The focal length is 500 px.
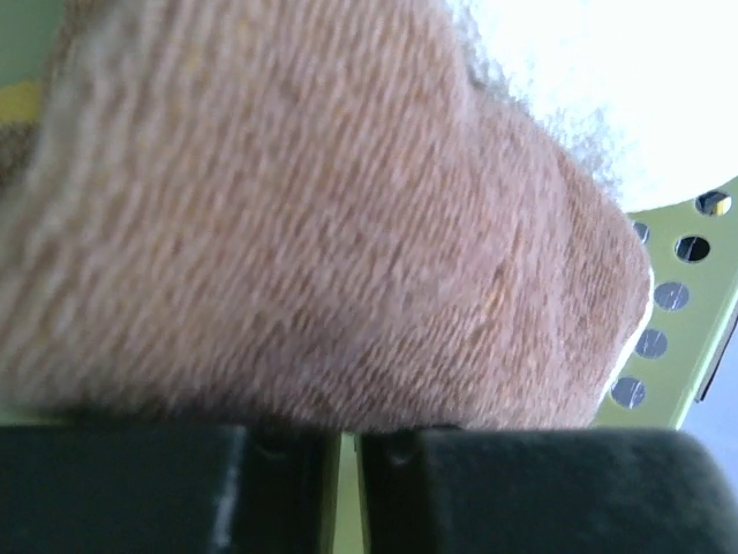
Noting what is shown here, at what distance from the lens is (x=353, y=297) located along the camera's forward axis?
6.6 centimetres

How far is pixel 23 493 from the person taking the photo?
30 mm

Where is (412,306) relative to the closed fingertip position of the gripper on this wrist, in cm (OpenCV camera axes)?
(1.3, -1.6, -7.9)

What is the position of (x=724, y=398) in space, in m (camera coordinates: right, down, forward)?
(0.608, 0.208, 0.861)

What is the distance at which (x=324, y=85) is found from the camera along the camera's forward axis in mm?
59

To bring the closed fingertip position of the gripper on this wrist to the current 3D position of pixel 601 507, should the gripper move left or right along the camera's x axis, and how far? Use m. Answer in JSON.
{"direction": "right", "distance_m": 0.022}

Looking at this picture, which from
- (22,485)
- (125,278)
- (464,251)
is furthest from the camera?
(464,251)

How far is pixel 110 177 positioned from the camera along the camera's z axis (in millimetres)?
50

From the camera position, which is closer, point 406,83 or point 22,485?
point 22,485

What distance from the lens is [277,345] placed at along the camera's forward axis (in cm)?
6.4

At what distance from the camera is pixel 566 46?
0.095 meters

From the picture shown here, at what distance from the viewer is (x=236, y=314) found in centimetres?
6.1

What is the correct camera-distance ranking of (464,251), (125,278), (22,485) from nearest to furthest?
1. (22,485)
2. (125,278)
3. (464,251)

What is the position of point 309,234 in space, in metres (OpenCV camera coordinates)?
(-0.007, -0.005, 0.062)

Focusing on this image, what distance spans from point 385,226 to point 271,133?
0.019 metres

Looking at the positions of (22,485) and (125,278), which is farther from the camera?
(125,278)

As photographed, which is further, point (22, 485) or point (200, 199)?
point (200, 199)

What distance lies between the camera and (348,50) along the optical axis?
60 millimetres

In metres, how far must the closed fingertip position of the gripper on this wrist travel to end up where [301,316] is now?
0.086

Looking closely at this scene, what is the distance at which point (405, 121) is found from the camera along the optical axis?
2.59 inches

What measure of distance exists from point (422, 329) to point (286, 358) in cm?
2.0

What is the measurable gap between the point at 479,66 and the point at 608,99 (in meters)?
0.033

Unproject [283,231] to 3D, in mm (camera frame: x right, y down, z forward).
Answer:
(-10, -6, 61)

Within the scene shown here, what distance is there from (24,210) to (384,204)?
0.133 ft

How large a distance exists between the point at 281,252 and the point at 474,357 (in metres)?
0.035
